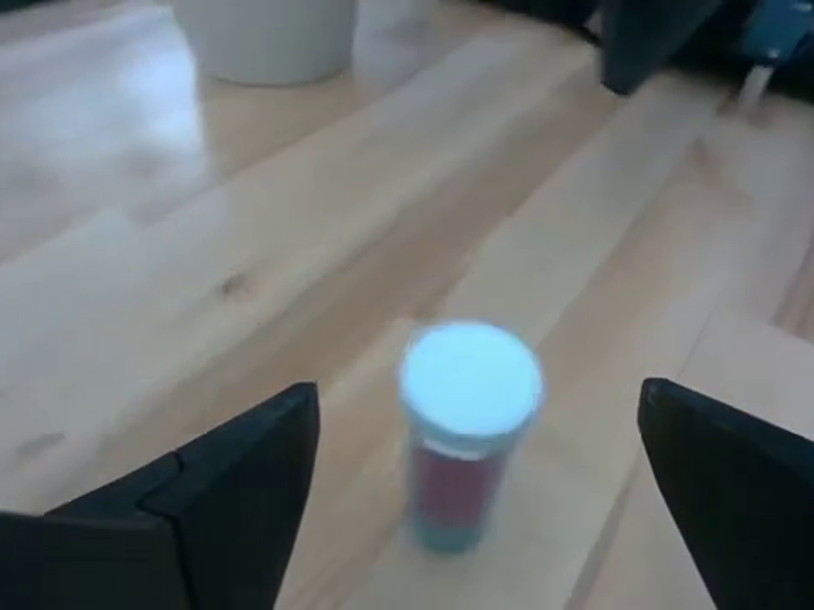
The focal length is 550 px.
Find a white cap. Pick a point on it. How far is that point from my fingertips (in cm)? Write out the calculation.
Where the fingertips would meet: at (480, 406), depth ≈ 11.0 cm
White cap: at (470, 375), depth ≈ 10.4 cm
Forward = object depth − fingertip depth = 10.4 − 11.0 = -0.6 cm
Right of the fingertips ≈ -0.2 cm
Down from the fingertips ≈ -0.7 cm
Straight-line distance = √(forward² + right² + down²) = √((-0.6)² + (-0.2)² + (-0.7)²) = 0.9 cm
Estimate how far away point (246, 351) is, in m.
0.181
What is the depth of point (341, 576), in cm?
13.5
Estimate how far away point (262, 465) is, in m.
0.079
